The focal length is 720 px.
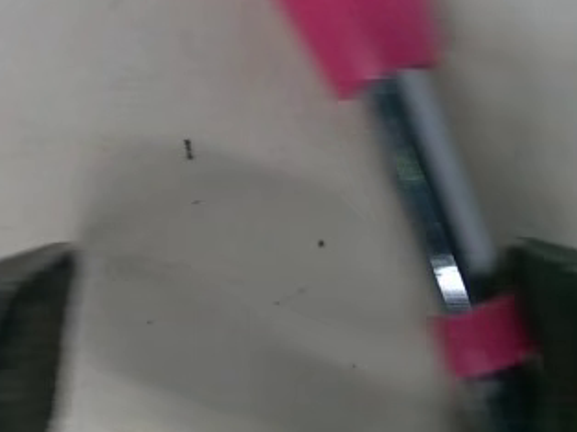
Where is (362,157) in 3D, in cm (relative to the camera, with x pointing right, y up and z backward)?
(1.0, 0.8, -10.4)

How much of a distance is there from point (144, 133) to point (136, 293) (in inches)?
0.90

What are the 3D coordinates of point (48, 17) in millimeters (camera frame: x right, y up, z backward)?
(-35, 29, -102)

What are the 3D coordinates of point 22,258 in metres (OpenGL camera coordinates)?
(-0.036, -0.006, -0.096)

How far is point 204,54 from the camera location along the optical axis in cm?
10.3

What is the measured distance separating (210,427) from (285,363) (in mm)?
14

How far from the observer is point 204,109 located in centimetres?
10.3

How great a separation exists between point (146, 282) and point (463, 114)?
0.051 metres

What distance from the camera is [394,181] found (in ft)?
0.341

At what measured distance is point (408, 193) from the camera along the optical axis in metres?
0.103

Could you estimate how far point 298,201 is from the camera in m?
0.104

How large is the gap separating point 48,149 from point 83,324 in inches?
1.00

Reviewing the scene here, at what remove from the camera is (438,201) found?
101mm

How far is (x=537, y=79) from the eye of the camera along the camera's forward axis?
106 millimetres

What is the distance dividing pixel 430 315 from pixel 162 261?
0.127ft

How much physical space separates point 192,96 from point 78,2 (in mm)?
21

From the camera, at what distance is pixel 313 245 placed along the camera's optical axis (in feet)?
0.341

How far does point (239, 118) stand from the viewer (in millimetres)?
103
